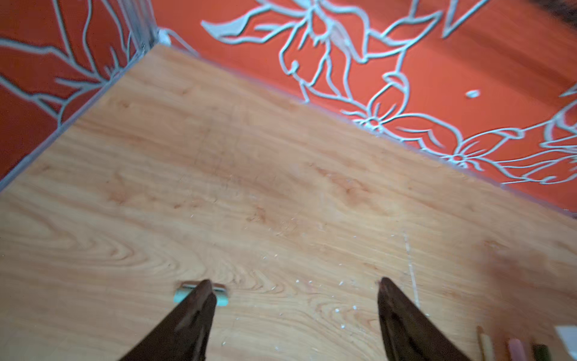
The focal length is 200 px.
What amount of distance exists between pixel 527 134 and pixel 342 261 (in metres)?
0.462

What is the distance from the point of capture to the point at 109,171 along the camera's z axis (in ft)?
0.892

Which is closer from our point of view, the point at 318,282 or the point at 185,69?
the point at 318,282

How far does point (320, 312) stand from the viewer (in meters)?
0.266

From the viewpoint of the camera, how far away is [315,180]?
355 mm

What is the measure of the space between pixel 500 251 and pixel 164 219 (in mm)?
601

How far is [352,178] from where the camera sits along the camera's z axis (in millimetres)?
380

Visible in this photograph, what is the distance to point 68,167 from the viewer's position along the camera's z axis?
0.261 m

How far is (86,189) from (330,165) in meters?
0.356

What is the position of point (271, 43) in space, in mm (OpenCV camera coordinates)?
(-41, -229, 382)

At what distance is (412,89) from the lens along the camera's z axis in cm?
39.2

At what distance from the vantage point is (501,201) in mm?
469

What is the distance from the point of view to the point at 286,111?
409 millimetres

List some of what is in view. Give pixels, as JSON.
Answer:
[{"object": "pale green cap", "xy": [180, 295]}]

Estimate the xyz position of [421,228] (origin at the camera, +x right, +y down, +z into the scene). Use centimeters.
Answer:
(23.5, 9.5, 37.2)

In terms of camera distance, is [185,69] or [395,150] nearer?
[185,69]

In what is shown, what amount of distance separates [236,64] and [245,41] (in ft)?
0.173

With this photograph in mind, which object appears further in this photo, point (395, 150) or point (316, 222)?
point (395, 150)
